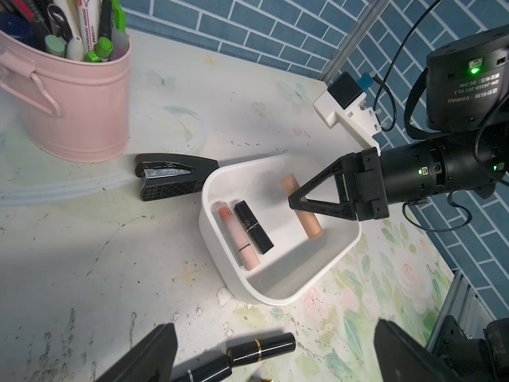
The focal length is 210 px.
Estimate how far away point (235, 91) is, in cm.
45.5
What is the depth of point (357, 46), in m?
0.70
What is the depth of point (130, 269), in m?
0.22
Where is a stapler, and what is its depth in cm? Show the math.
Pixel: (174, 174)
Endpoints: (174, 154), (180, 194)
Span in pixels = sqrt((180 - 174)^2 + (194 - 154)^2) = 40 px
Actual span ≈ 4.9 cm
Distance = focal length * actual span / span in pixels = 210 * 4.9 / 40 = 25.7 cm
